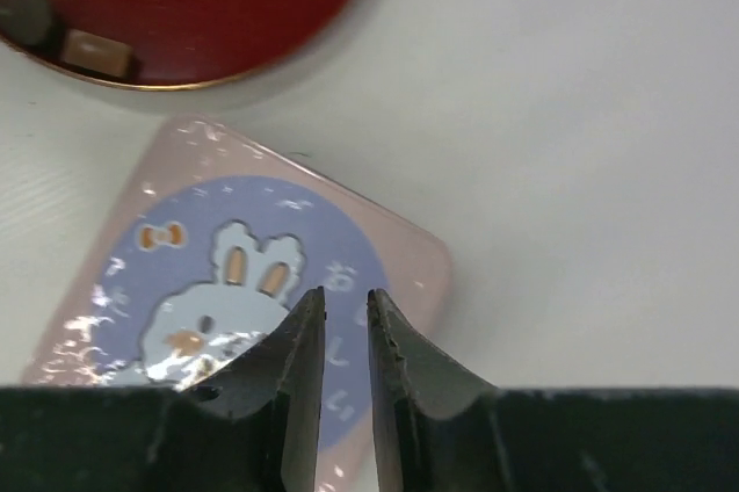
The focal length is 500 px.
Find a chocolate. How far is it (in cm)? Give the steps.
Location: (94, 53)
Edges: (65, 45), (130, 64)
Apparent size = √((130 − 65)² + (64 − 45)²) = 68 px
True size ≈ 3.9 cm
Depth = focal length × true size / apparent size = 500 × 3.9 / 68 = 28.7 cm
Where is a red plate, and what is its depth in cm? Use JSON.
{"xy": [210, 19], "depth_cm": 32.7}
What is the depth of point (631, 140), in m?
0.359
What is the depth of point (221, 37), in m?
0.327
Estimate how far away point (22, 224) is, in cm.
31.3
